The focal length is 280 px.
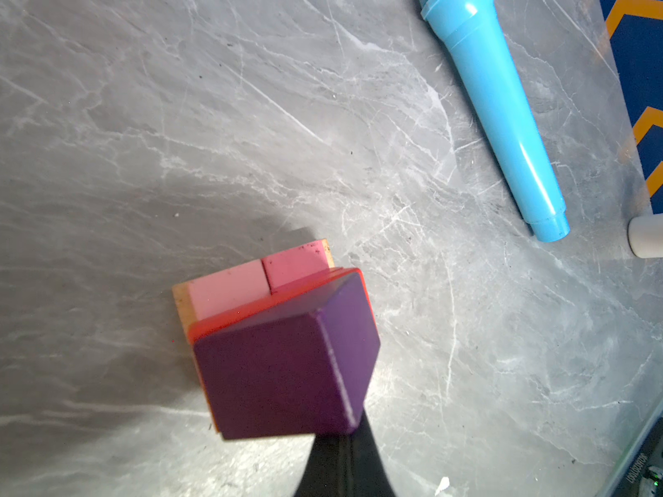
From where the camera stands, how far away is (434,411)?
189 mm

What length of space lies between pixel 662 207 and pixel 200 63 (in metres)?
0.66

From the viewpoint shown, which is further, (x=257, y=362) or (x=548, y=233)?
(x=548, y=233)

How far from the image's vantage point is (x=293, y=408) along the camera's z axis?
7.1 centimetres

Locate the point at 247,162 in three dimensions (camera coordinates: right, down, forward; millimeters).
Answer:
(-45, -43, 152)

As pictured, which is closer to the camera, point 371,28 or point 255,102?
point 255,102

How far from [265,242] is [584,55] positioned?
0.46 m

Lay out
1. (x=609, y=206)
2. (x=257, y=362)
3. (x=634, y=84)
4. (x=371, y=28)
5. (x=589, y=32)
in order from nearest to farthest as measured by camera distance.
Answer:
(x=257, y=362) < (x=371, y=28) < (x=609, y=206) < (x=589, y=32) < (x=634, y=84)

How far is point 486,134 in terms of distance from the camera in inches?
9.33

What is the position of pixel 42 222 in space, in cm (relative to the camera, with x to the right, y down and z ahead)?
(-11.7, -1.0, 11.8)

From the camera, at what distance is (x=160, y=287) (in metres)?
0.13

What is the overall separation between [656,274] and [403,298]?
43.0 centimetres

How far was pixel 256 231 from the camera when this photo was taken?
15.1 cm

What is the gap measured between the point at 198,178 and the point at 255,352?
101mm

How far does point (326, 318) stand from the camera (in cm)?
7.0

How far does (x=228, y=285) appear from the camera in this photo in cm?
11.6

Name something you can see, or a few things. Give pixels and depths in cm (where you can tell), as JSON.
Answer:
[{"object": "red brick", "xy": [232, 319]}, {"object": "pale pink bricks", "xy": [224, 290], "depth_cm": 11.5}, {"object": "tan slab", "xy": [180, 303], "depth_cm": 12.2}]

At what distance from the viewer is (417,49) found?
0.21 m
